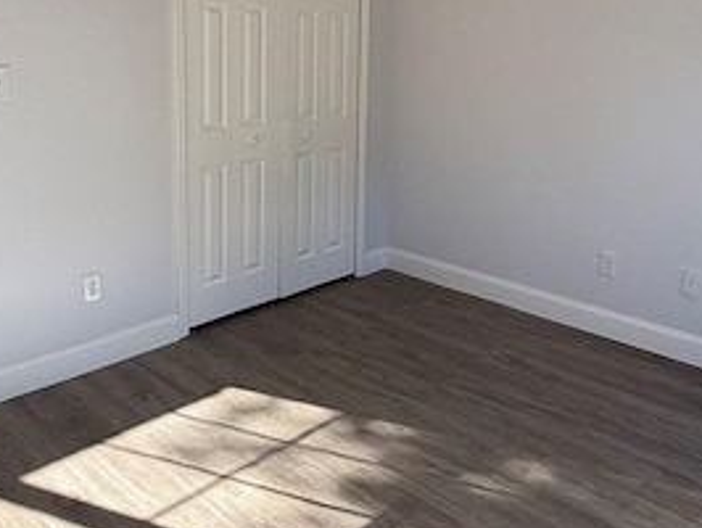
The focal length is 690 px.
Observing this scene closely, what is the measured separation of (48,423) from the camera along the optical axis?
9.59 feet

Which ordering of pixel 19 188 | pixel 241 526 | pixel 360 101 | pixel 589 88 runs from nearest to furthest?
1. pixel 241 526
2. pixel 19 188
3. pixel 589 88
4. pixel 360 101

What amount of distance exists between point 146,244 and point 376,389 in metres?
1.28

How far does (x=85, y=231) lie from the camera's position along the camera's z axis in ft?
10.3

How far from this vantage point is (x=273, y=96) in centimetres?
373

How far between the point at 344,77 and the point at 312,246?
105 centimetres

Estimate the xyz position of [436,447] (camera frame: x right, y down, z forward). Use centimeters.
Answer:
(34, 66, 279)

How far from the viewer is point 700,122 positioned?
307cm

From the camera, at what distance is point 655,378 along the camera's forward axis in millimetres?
3274

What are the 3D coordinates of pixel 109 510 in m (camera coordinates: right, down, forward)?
(-0.77, 0.76, 2.45)

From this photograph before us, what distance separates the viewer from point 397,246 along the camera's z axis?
465cm

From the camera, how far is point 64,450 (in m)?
2.76

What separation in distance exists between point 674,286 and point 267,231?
2.15m

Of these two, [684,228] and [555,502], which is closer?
[555,502]

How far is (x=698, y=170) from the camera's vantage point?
3136 millimetres

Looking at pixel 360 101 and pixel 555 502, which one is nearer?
pixel 555 502

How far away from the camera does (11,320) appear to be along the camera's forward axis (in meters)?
3.01

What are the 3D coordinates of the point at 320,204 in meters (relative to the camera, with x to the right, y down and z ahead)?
(-0.18, -0.40, 4.22)

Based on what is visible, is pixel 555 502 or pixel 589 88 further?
pixel 589 88

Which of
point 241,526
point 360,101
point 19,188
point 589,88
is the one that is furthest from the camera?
point 360,101

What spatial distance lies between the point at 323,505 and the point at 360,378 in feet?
2.84

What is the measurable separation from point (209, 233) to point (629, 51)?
2.33m

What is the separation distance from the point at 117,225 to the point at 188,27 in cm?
100
